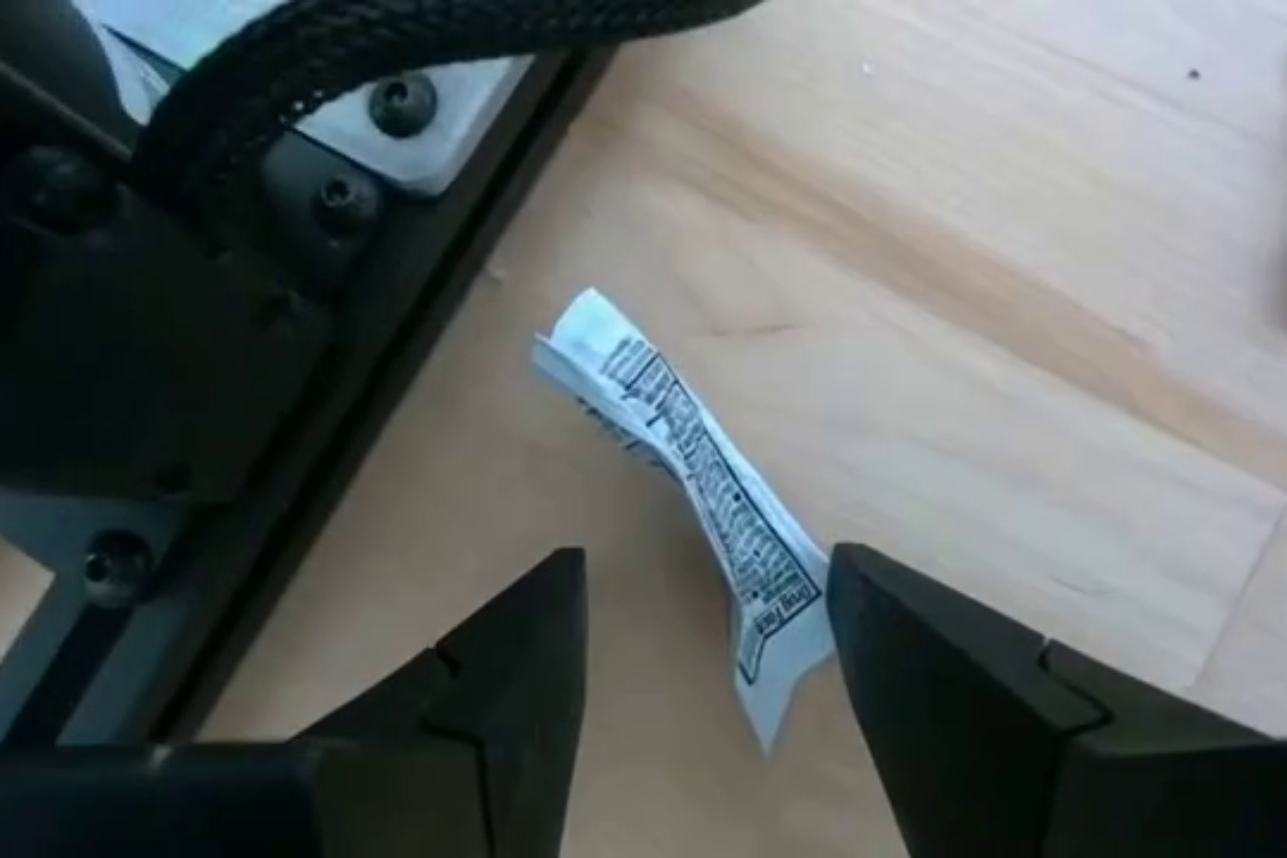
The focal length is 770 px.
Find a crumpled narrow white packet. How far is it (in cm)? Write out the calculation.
Location: (744, 530)
Endpoints: (582, 293), (807, 675)
Span in the image = sqrt((807 - 582)^2 + (675 - 293)^2) = 443 px
Actual span: about 6.3 cm
Distance = focal length * actual span / span in the image = 770 * 6.3 / 443 = 11.0 cm
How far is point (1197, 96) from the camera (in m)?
0.11
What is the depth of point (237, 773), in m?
0.04
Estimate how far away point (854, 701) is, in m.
0.10
